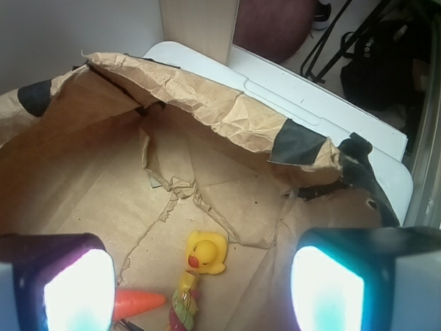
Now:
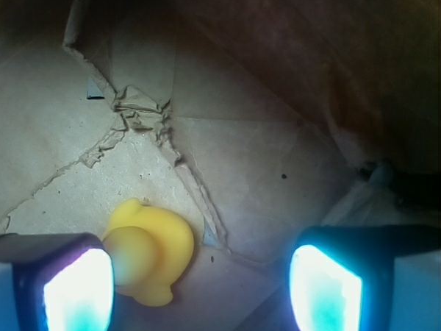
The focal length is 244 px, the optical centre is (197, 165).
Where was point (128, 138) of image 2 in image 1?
[180, 203]
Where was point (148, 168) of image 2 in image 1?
[193, 215]
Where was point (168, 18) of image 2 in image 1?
[180, 137]
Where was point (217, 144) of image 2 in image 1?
[222, 195]
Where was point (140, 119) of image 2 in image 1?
[183, 192]
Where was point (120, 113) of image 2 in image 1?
[173, 191]
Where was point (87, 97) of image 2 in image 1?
[152, 187]
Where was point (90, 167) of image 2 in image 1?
[164, 221]
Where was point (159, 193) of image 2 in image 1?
[202, 225]
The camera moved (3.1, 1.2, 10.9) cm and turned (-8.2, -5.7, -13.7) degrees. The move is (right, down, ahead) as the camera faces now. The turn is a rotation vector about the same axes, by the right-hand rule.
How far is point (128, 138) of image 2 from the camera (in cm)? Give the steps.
Same point in image 1: (180, 203)
Lens distortion: small
With the camera's turn undone = (180, 203) rotated by (8.2, 5.7, 13.7) degrees = (200, 166)
Parallax in x = 200 - 128 = 72 px
Pixels from centre = 200 - 197 = 3 px
Depth = (focal length * move right - pixels from centre * move ahead) / parallax = (244 * 3.1 - 3 * 10.9) / 72 = (756.4 - 32.7) / 72 = 723.7 / 72 = 10.1 cm
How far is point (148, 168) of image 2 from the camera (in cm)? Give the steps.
Same point in image 1: (193, 215)
Lens distortion: small
With the camera's turn undone = (193, 215) rotated by (8.2, 5.7, 13.7) degrees = (210, 180)
Parallax in x = 210 - 148 = 62 px
Pixels from centre = 210 - 197 = 13 px
Depth = (focal length * move right - pixels from centre * move ahead) / parallax = (244 * 3.1 - 13 * 10.9) / 62 = (756.4 - 141.7) / 62 = 614.7 / 62 = 9.9 cm
